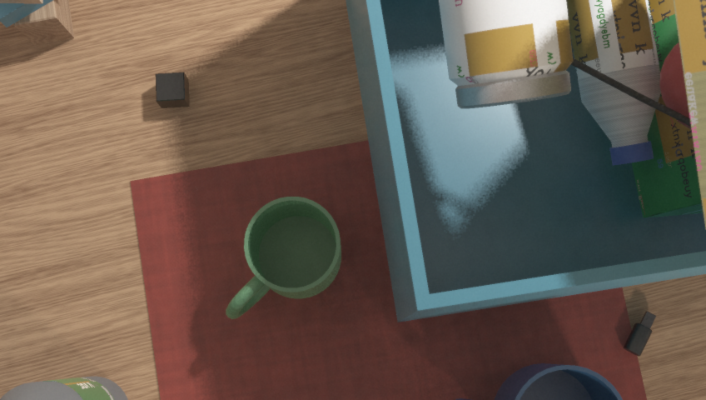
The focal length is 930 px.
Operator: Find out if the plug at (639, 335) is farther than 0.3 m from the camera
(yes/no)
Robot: Yes.
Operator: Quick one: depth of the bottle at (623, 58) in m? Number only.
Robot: 0.662
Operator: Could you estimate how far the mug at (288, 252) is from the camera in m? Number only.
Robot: 0.748
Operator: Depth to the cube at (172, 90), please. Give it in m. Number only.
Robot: 0.750
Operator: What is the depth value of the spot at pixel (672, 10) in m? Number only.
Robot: 0.685
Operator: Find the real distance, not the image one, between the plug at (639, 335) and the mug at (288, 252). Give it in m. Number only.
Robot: 0.286
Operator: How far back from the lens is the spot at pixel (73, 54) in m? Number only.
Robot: 0.779
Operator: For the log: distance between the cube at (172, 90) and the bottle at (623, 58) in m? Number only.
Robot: 0.351
